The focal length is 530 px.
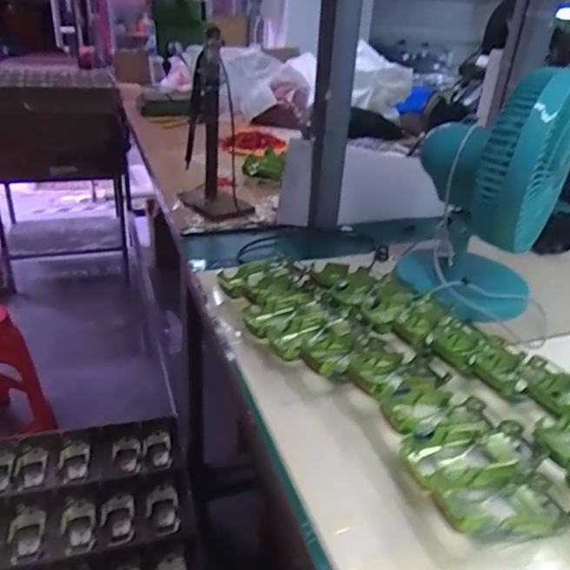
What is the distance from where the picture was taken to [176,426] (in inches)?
44.65

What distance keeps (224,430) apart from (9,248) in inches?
56.74

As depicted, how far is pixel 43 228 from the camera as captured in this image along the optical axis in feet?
7.25

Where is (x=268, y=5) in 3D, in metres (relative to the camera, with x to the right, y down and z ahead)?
(-0.074, -1.284, 2.437)

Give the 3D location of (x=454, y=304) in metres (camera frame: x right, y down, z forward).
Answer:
(0.230, 0.027, 0.721)

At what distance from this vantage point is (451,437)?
0.50 metres

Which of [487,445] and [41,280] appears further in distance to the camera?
[41,280]

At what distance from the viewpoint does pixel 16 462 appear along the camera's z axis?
1.02m

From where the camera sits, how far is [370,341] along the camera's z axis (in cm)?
65.3

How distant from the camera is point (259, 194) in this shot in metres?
1.15

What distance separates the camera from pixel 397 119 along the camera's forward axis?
5.721 ft

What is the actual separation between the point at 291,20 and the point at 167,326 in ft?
5.20

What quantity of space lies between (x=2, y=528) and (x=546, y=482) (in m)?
0.86

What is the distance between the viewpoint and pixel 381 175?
3.840ft

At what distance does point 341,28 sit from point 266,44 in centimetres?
188.9

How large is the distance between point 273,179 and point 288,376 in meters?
0.68

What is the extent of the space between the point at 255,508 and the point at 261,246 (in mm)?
585

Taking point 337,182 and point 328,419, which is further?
point 337,182

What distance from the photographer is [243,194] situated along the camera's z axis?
45.67 inches

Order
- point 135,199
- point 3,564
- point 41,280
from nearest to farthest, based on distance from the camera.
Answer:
point 3,564 < point 41,280 < point 135,199

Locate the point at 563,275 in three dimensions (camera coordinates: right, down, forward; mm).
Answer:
(467, -15, 890)

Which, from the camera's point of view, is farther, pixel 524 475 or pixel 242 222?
pixel 242 222

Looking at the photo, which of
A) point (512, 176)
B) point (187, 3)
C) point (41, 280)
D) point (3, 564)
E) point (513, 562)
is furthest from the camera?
point (41, 280)
